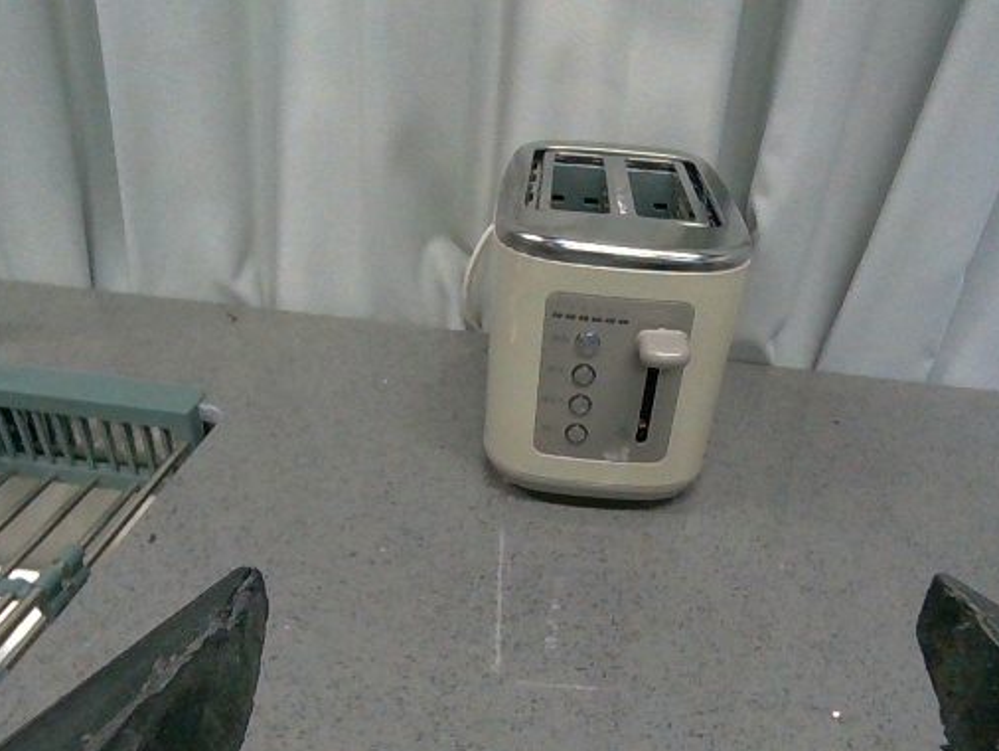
<question>Is 6 in more than the distance from the fingertips to the cream toaster at (620, 253)? Reply YES or NO.</question>
<answer>NO</answer>
